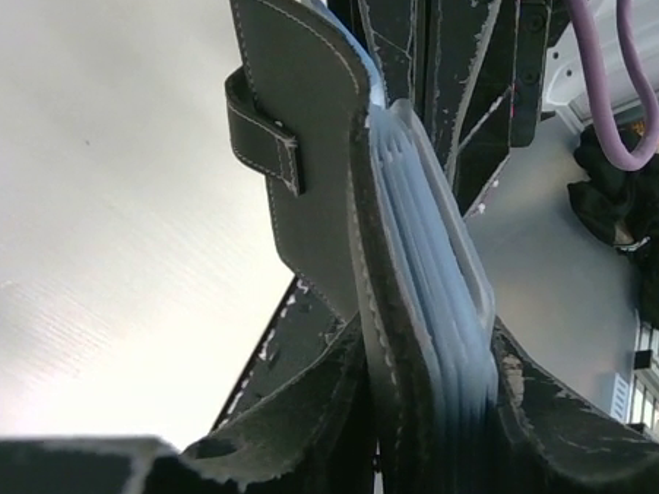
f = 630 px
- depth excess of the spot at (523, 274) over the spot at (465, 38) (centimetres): 54.3
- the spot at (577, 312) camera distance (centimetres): 76.1
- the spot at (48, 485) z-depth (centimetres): 3.5
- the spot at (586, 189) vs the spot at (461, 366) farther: spot at (586, 189)
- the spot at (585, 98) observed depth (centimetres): 86.5
